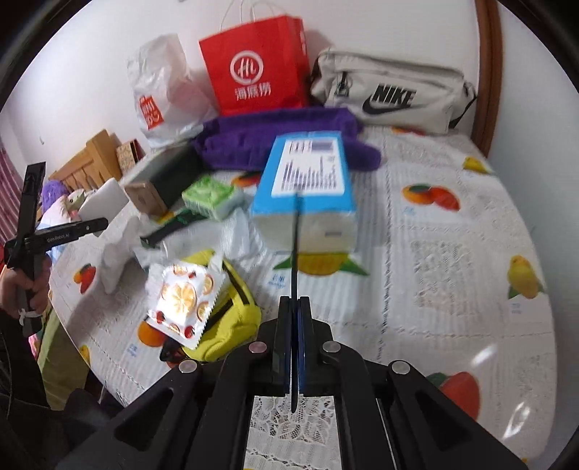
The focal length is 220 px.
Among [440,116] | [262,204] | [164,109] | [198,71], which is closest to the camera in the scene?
[262,204]

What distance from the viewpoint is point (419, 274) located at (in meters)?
0.182

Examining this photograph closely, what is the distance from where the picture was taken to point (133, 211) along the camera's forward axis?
337 mm

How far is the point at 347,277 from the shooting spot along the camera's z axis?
194 millimetres

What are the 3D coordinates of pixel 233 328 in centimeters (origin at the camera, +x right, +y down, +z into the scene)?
(-4.4, 6.0, 14.9)

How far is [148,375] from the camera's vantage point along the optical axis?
0.149 meters

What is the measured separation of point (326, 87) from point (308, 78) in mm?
72

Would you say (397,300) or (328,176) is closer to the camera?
(397,300)

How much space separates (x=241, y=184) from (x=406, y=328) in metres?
0.284

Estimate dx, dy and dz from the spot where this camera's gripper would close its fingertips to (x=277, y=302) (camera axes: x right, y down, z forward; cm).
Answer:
(-1.6, 1.2, 5.8)

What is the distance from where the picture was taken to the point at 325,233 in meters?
0.194

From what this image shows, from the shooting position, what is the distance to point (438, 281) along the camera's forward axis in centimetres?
17.2

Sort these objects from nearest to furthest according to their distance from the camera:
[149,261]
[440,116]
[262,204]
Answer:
[262,204] → [149,261] → [440,116]

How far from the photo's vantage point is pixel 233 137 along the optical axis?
1.433 feet

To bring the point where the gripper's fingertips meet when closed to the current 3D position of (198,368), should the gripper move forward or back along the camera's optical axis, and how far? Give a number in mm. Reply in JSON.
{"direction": "back", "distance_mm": 66}

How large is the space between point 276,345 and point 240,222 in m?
0.200

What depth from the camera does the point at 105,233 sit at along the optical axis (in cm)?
31.0

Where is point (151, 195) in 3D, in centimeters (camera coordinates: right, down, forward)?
(-21.2, -7.5, 27.4)

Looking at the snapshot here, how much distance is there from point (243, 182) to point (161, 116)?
376 mm

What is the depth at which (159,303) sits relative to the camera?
159 mm

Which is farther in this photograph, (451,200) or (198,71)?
(198,71)

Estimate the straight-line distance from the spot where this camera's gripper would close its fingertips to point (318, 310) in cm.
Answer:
5.4

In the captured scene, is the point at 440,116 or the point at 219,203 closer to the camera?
the point at 219,203

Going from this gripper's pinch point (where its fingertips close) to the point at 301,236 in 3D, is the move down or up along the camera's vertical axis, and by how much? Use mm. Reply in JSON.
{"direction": "up", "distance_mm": 45}

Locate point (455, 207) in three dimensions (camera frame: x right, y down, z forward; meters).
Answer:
(0.206, -0.050, 0.229)

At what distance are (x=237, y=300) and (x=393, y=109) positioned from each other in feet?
1.494

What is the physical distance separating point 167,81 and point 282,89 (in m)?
0.290
